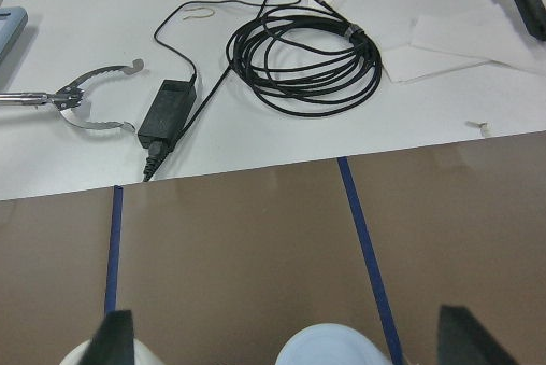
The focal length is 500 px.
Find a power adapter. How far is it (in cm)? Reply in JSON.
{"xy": [161, 127], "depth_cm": 64.3}
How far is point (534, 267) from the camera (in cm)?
42.3
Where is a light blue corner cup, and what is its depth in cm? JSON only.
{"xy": [328, 359], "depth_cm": 26.7}
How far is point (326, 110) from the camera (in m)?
0.667
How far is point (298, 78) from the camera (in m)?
0.710
